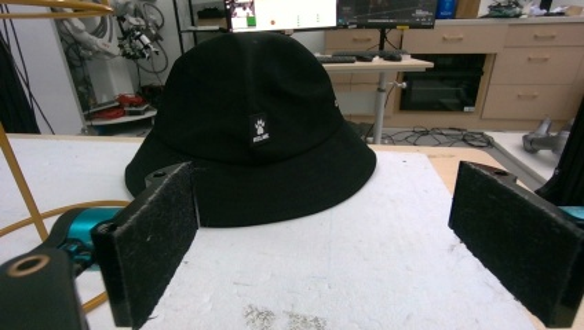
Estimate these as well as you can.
Comparing the spot at (143, 33) and the spot at (416, 140), the smaller distance from the camera belongs to the spot at (416, 140).
The distance between the lens and the spot at (338, 195) is 0.3 metres.
Of the spot at (274, 140) and the spot at (101, 113), the camera is closer to the spot at (274, 140).
